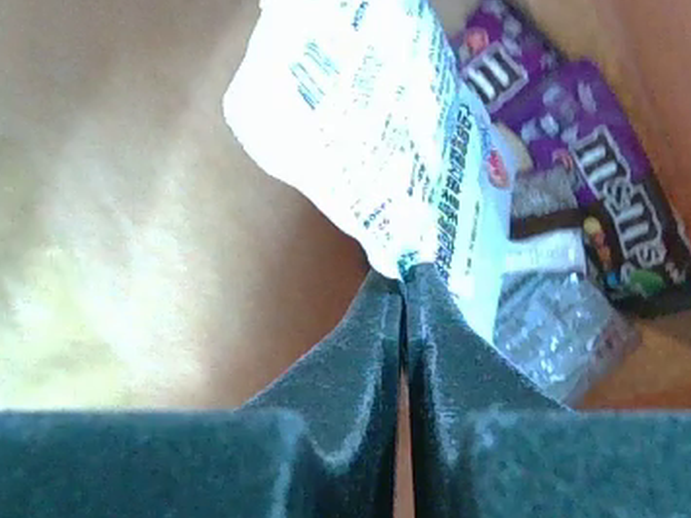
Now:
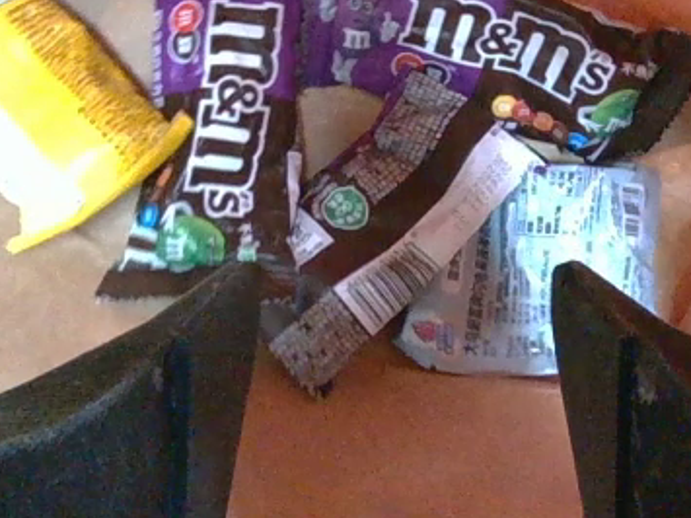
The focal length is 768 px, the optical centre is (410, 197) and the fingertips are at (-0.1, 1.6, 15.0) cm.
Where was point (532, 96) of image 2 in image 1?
[610, 235]
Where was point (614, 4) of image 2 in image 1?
out of view
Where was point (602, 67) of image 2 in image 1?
[656, 253]
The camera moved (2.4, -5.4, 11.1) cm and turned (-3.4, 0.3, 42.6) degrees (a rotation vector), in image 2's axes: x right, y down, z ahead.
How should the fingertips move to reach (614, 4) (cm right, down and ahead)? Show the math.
Same point in image 1: out of view, so can't triangulate
Depth by eye ~ 23.3 cm
Right of the camera = (x - centre x) * depth / focal length = (614 - 410) * 23.3 / 768 = 6.2 cm
Down from the camera = (y - centre y) * depth / focal length = (4 - 197) * 23.3 / 768 = -5.9 cm
From the fingertips = (right, down, depth) - fingertips = (6.2, -5.9, 23.3) - (-0.1, 1.6, 15.0) = (6.3, -7.5, 8.3) cm
Between the fingers? no
